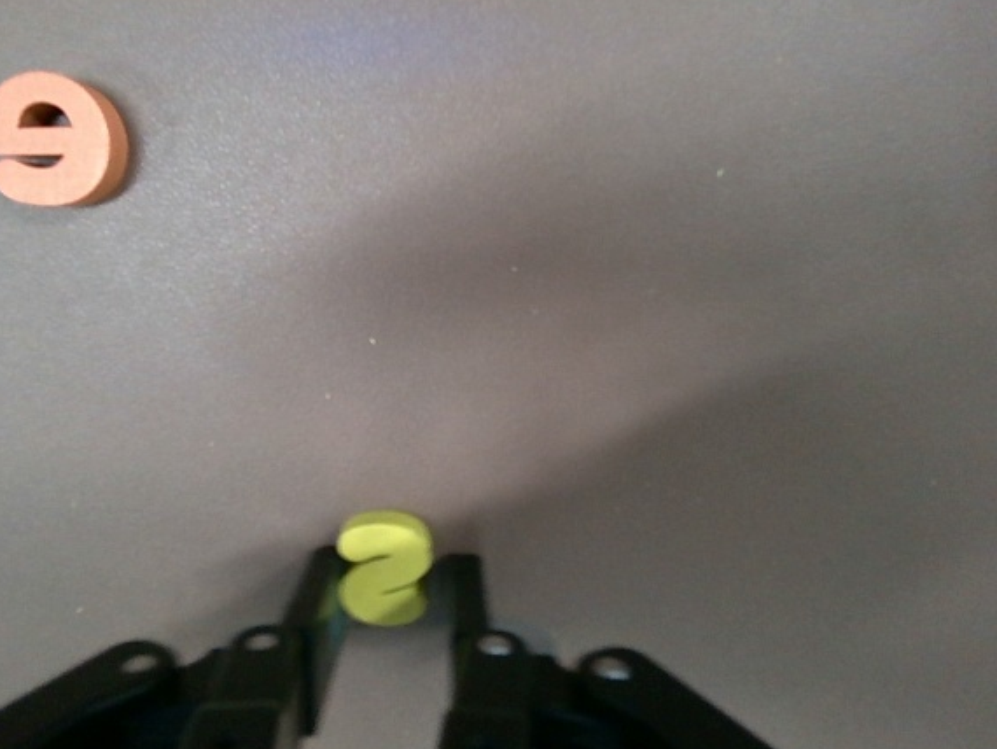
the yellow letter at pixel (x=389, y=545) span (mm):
25
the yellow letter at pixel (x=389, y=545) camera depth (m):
0.146
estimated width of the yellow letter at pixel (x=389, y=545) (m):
0.017
